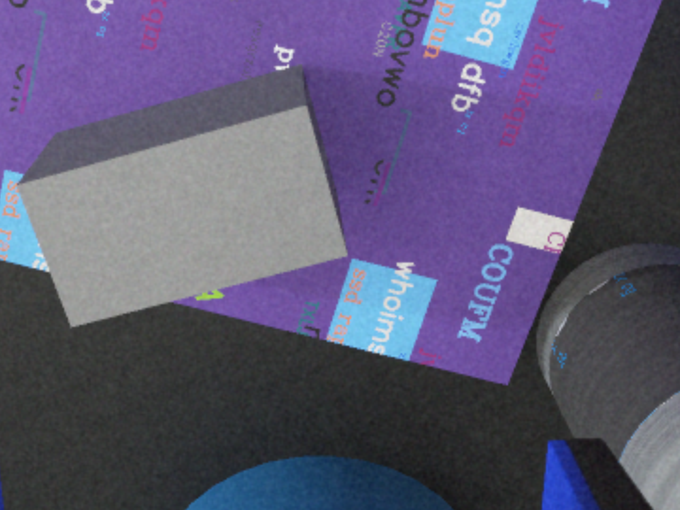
<question>Could you check if the block @ x=184, y=197 is closer to the camera than 300 mm? Answer yes or no.</question>
<answer>Yes</answer>
<question>Not the pixel distance, the real one: how far is the surface at x=454, y=48 from the block @ x=184, y=197?</question>
<answer>About 77 mm apart.</answer>
<question>dist the surface at x=186, y=291 to the surface at x=29, y=327?</question>
<answer>Around 80 mm.</answer>
<question>Does the surface at x=380, y=257 lie beyond 200 mm of the camera? Answer yes or no.</question>
<answer>Yes</answer>
<question>More than 100 mm between the camera and the surface at x=454, y=48? Answer yes or no.</question>
<answer>Yes</answer>
<question>What depth does the camera see the surface at x=238, y=448 at?</question>
<answer>Looks like 299 mm.</answer>
<question>What distance separates the surface at x=186, y=291 from the camera?</question>
<answer>Roughly 222 mm.</answer>
<question>Give me the direct distance from the surface at x=238, y=448 to the surface at x=2, y=220.</question>
<answer>Somewhere around 95 mm.</answer>
